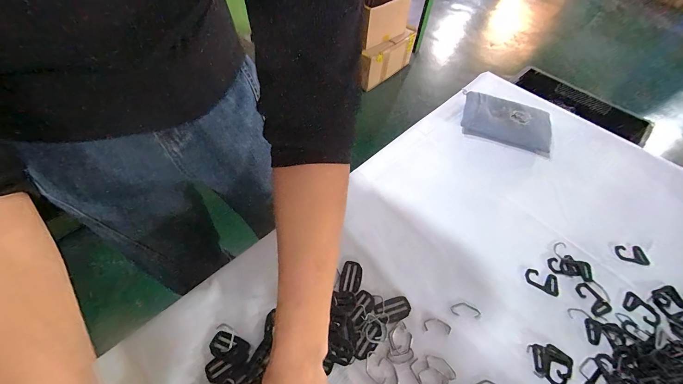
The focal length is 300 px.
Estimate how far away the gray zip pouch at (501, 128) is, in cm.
58.6
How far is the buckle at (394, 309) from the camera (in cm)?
38.1
